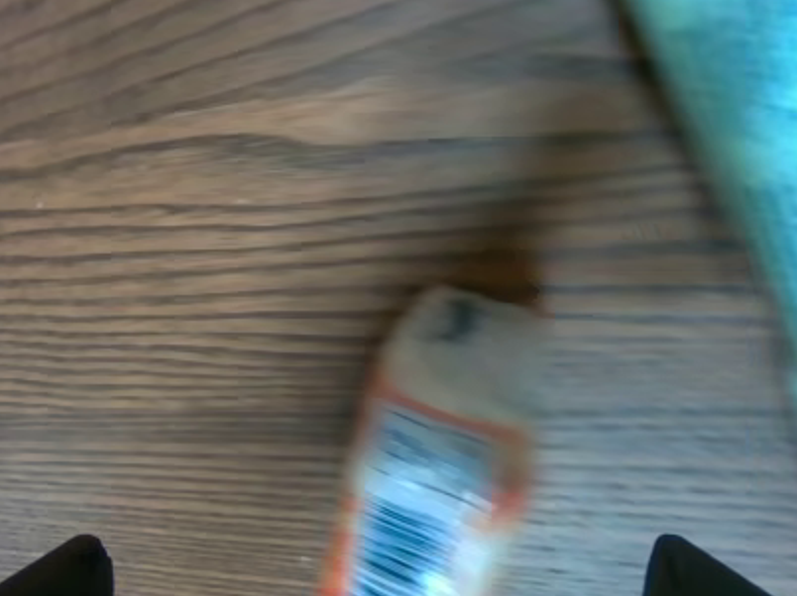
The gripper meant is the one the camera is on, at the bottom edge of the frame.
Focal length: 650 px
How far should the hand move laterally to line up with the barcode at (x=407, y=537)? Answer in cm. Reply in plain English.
That's 0.9 centimeters to the right.
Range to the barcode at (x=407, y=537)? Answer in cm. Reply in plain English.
It's about 12.9 centimeters away.
